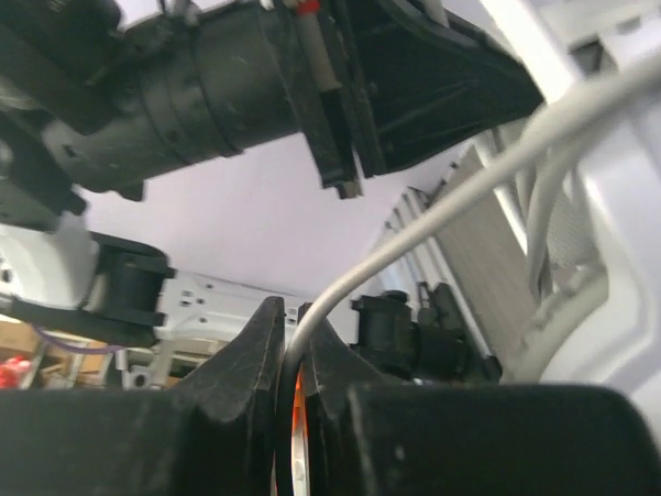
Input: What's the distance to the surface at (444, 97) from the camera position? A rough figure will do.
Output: 20 cm from the camera.
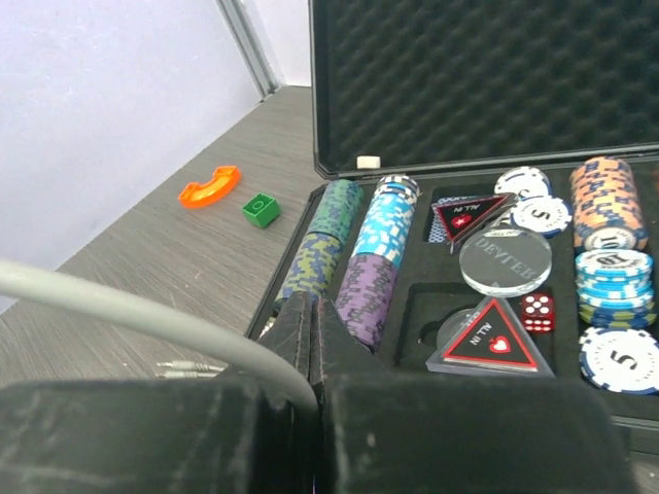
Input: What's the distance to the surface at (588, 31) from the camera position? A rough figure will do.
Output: 36 cm from the camera.
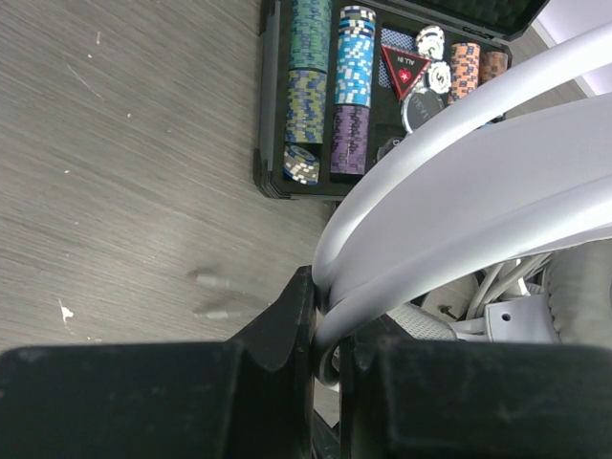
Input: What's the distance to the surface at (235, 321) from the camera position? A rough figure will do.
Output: 46 cm from the camera.
